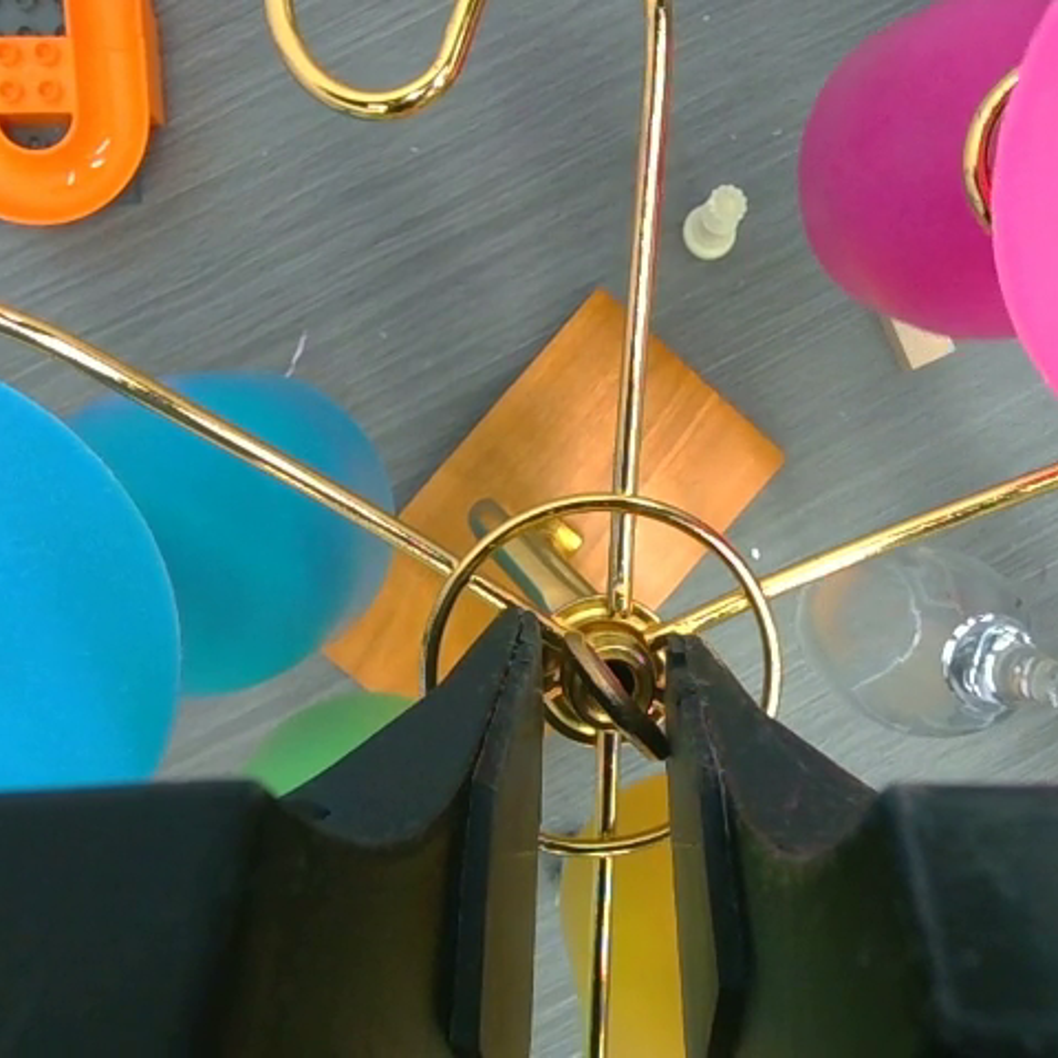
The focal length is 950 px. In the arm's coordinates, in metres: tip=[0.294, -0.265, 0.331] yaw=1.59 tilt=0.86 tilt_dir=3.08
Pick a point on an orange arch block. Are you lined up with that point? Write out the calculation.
Orange arch block: pixel (82, 78)
Where the gripper would land if lowered straight down: (608, 647)
Error right in the image ≈ -0.207 m
Error up in the image ≈ 0.212 m
Image right, in the arm's axes = (cos(yaw), sin(yaw)) = (cos(1.59), sin(1.59)) = (-0.019, 1.000)
Image up, in the arm's axes = (-sin(yaw), cos(yaw)) = (-1.000, -0.019)
Move = error right × image right + error up × image up = -0.207 × (-0.019, 1.000) + 0.212 × (-1.000, -0.019) = (-0.208, -0.211) m
Target = tip + move = (0.294, -0.265) + (-0.208, -0.211) = (0.086, -0.476) m
Length of the move = √((-0.208)² + (-0.211)²) = 0.296 m
Lined up (within 0.02 m)? 0.296 ≥ 0.02, so no
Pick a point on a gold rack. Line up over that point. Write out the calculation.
Gold rack: pixel (600, 629)
Where the gripper would land if lowered straight down: (608, 647)
Error right in the image ≈ -0.002 m
Error up in the image ≈ 0.002 m
Image right, in the arm's axes = (cos(yaw), sin(yaw)) = (cos(1.59), sin(1.59)) = (-0.019, 1.000)
Image up, in the arm's axes = (-sin(yaw), cos(yaw)) = (-1.000, -0.019)
Move = error right × image right + error up × image up = -0.002 × (-0.019, 1.000) + 0.002 × (-1.000, -0.019) = (-0.002, -0.002) m
Target = tip + move = (0.294, -0.265) + (-0.002, -0.002) = (0.292, -0.267) m
Length of the move = √((-0.002)² + (-0.002)²) = 0.003 m
Lined up before moving (within 0.02 m)? 0.003 < 0.02, so yes
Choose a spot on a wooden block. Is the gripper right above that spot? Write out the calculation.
Wooden block: pixel (530, 457)
Where the gripper would land if lowered straight down: (608, 647)
Error right in the image ≈ -0.014 m
Error up in the image ≈ 0.048 m
Image right, in the arm's axes = (cos(yaw), sin(yaw)) = (cos(1.59), sin(1.59)) = (-0.019, 1.000)
Image up, in the arm's axes = (-sin(yaw), cos(yaw)) = (-1.000, -0.019)
Move = error right × image right + error up × image up = -0.014 × (-0.019, 1.000) + 0.048 × (-1.000, -0.019) = (-0.048, -0.015) m
Target = tip + move = (0.294, -0.265) + (-0.048, -0.015) = (0.246, -0.280) m
Length of the move = √((-0.048)² + (-0.015)²) = 0.050 m
Lined up (within 0.02 m)? 0.050 ≥ 0.02, so no
